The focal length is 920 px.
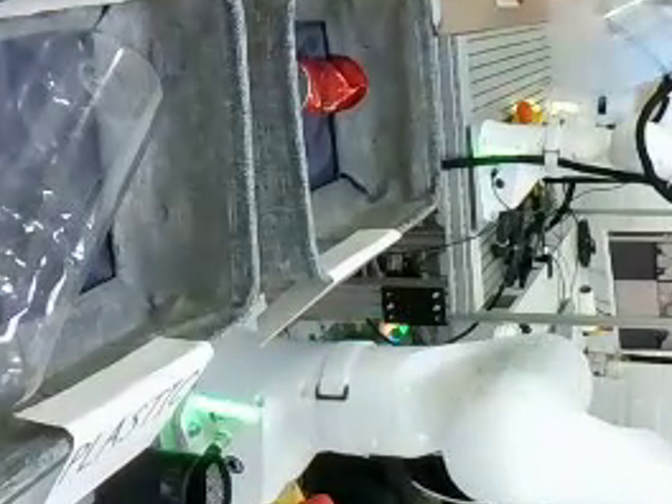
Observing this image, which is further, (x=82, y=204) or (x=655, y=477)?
(x=655, y=477)

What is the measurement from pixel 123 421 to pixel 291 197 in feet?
0.746

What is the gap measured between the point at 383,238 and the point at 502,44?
155.3 centimetres

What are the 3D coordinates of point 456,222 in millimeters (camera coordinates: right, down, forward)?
(263, -66, 2007)

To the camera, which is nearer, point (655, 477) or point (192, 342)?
point (192, 342)

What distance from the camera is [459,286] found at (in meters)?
2.067

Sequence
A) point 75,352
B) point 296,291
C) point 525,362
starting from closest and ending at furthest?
1. point 75,352
2. point 296,291
3. point 525,362

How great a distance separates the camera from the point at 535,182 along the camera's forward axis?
2.083m

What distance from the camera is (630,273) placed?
278.7 cm

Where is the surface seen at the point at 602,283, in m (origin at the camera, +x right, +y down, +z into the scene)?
(0.837, 0.093, 2.829)

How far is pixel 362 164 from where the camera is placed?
0.921m

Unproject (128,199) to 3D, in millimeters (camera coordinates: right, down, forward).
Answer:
(-138, -36, 606)

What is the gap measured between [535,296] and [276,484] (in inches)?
61.59

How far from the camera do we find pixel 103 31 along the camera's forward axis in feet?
1.867

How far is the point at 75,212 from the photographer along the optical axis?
57.2cm

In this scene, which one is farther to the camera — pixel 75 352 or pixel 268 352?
pixel 268 352

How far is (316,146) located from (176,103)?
0.298 meters

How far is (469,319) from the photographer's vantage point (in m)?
2.067

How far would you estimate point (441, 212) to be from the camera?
2.015 meters

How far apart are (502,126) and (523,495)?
1331 mm

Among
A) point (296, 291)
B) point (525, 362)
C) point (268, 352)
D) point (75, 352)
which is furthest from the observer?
point (268, 352)

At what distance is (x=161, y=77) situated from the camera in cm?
58.6

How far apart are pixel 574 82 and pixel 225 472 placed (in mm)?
2350
